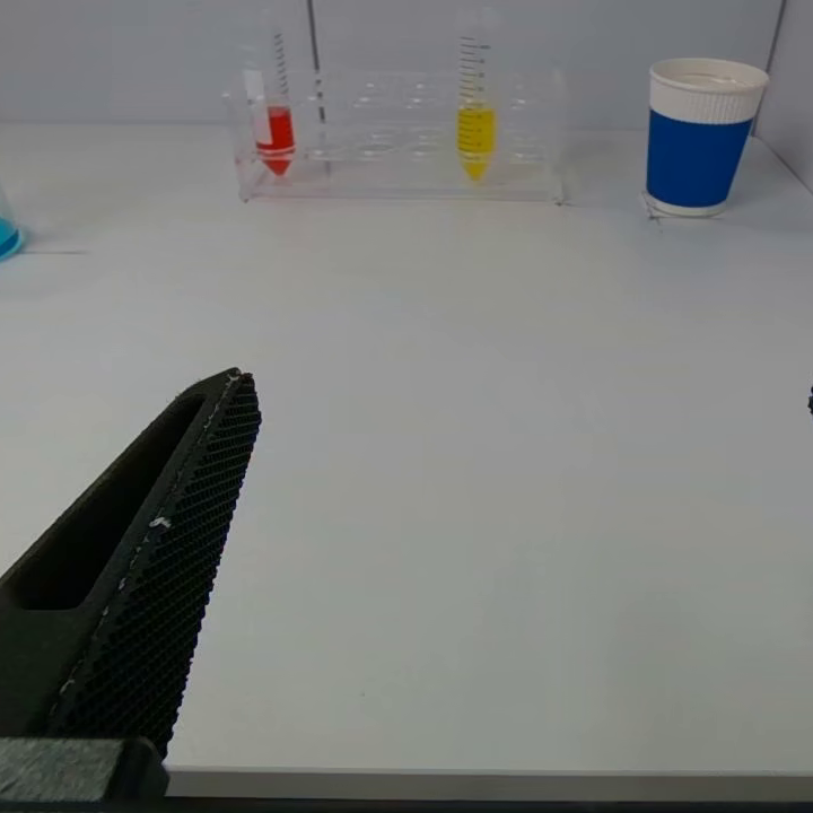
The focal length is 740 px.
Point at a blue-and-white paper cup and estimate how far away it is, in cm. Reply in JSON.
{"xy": [706, 92], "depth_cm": 46.2}
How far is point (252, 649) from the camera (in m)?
0.246
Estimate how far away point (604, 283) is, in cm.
44.8
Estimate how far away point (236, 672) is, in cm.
23.9
